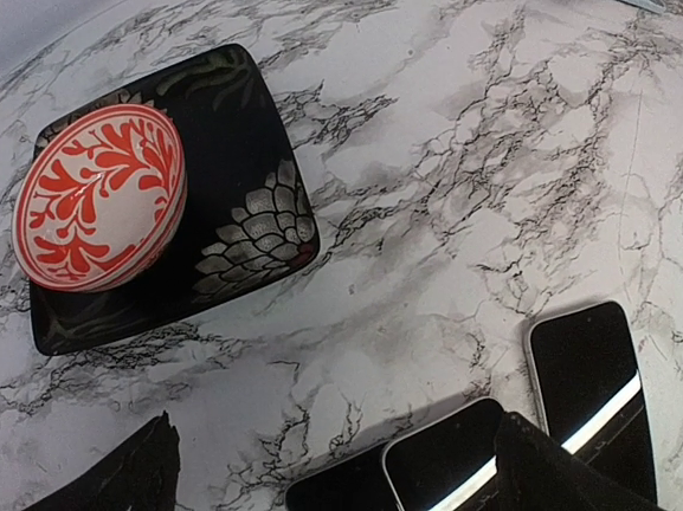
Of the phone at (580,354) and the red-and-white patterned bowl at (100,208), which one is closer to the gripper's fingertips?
the phone
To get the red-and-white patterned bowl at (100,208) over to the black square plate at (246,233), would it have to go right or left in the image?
right
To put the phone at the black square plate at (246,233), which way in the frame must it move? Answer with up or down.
up
